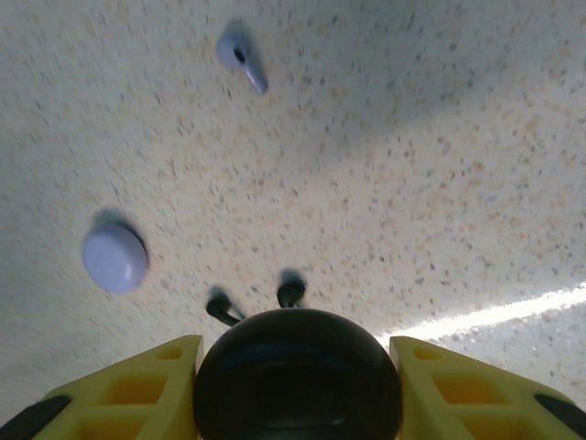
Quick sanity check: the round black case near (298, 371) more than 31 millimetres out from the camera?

yes

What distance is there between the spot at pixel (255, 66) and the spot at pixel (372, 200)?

8.9 centimetres

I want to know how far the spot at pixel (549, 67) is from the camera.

13.6 centimetres

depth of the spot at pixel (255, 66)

18.0 centimetres

